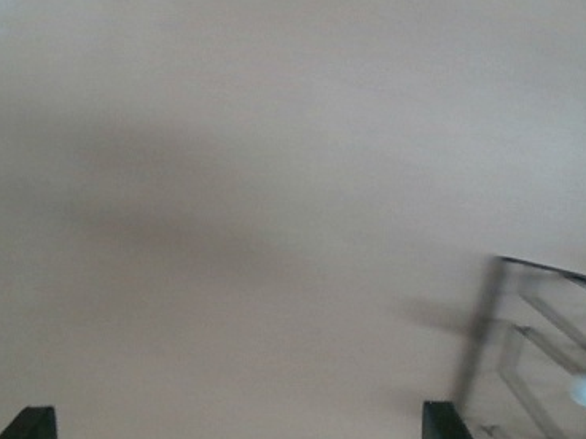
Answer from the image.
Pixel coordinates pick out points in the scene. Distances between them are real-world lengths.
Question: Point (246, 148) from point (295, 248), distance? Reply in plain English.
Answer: Point (246, 148) and point (295, 248) are 8.8cm apart.

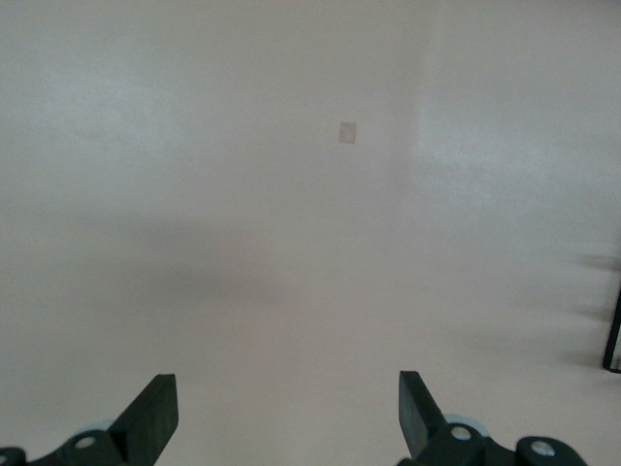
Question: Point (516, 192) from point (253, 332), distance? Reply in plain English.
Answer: Point (516, 192) and point (253, 332) are 44.2cm apart.

